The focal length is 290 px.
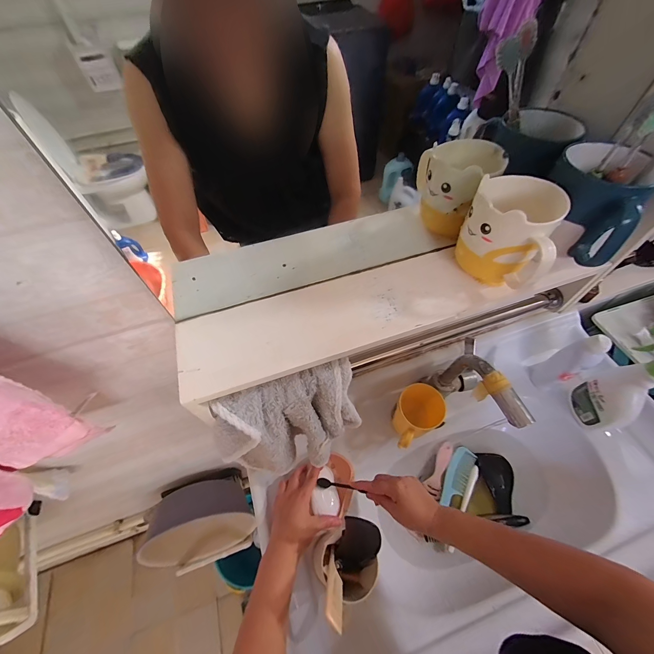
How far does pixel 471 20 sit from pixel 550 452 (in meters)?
1.969

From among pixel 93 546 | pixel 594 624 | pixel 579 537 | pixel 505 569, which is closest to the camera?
pixel 594 624

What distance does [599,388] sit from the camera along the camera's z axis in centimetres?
55.0

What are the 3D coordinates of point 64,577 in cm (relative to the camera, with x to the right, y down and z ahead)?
(-101.8, 97.4, 111.3)

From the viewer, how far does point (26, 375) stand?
29.7cm

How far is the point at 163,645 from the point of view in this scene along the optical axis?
3.261 feet

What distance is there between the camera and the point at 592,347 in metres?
0.522

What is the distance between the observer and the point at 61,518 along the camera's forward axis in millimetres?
621

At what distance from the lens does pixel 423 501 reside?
17.89 inches

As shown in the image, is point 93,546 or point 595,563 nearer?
point 595,563

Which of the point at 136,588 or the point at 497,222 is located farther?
the point at 136,588

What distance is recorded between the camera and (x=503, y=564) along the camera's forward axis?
1.207ft

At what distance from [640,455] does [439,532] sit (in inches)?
19.25

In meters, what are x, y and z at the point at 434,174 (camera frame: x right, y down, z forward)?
(0.121, -0.172, 0.322)

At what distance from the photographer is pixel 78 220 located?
20.1cm

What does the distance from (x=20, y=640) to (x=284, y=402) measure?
1612 millimetres

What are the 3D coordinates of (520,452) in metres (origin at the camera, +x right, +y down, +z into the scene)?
(0.438, 0.284, 0.649)

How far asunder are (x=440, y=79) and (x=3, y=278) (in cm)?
244.8

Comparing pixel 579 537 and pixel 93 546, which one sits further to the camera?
pixel 93 546

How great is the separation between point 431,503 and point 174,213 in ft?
2.408

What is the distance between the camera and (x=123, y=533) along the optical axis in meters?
0.896

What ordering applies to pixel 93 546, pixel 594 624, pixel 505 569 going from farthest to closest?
pixel 93 546
pixel 505 569
pixel 594 624

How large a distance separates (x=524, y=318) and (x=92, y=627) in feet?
5.942
